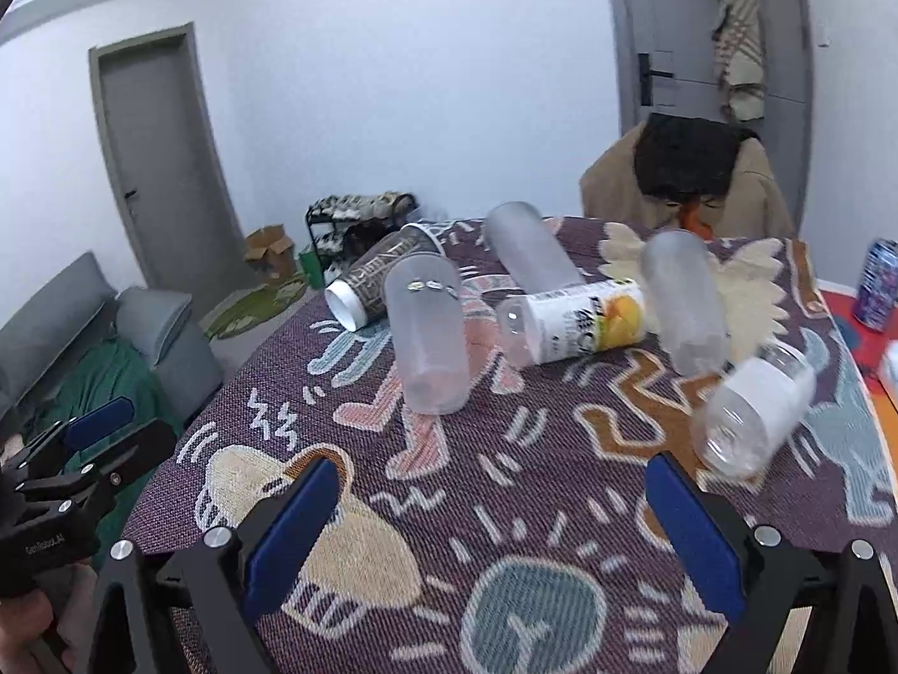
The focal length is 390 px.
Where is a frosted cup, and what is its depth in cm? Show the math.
Location: (420, 287)
Edge pixels: (392, 337), (463, 330)
Size in the image = √((463 - 392)² + (337 - 330)²) = 71 px
Actual size ≈ 6.4 cm
Distance = focal length × actual size / size in the image = 390 × 6.4 / 71 = 35.2 cm
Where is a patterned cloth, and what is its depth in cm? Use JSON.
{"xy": [495, 578], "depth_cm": 20.7}
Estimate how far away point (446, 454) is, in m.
0.289
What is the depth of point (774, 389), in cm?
21.3
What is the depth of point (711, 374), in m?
0.316
